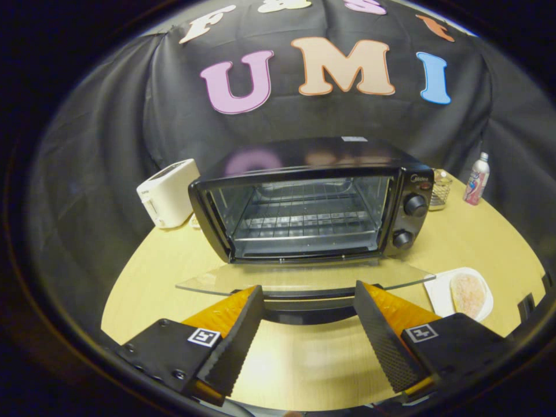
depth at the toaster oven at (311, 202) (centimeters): 41
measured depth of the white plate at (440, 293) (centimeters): 18
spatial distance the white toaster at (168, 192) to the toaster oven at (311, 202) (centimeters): 37
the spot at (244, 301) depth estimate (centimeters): 11
